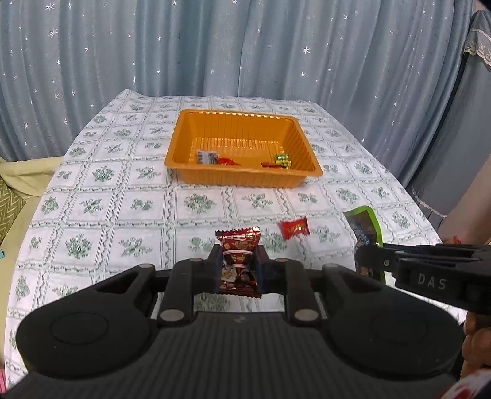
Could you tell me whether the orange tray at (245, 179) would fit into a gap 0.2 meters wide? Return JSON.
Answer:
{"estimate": false}
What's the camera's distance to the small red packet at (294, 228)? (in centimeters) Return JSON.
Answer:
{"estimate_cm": 35.2}
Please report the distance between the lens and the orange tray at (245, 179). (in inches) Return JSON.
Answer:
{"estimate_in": 16.1}
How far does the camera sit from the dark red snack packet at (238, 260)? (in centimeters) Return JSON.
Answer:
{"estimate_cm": 14.8}
